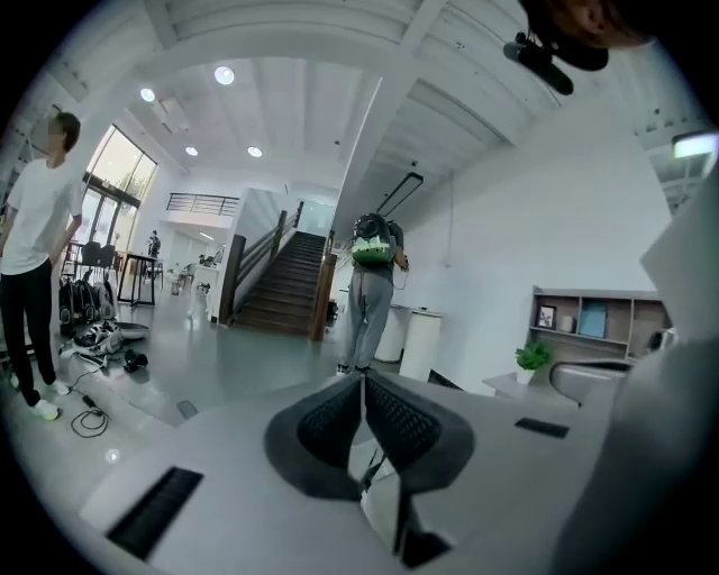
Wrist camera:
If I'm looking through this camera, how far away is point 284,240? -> Close to 4.66 meters.
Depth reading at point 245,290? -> Maybe 2.57 meters.
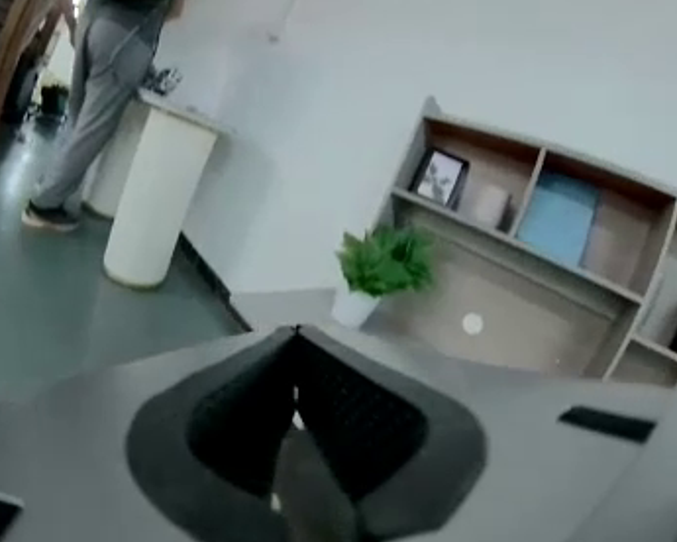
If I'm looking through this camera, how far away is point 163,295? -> Close to 1.11 meters.
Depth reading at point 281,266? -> Maybe 1.11 meters.
